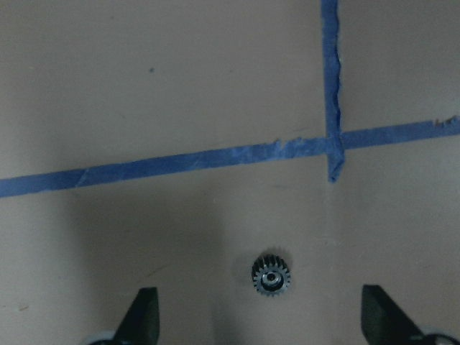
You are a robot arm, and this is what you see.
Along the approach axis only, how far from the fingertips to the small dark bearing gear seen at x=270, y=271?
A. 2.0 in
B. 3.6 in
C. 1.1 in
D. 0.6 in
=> C.
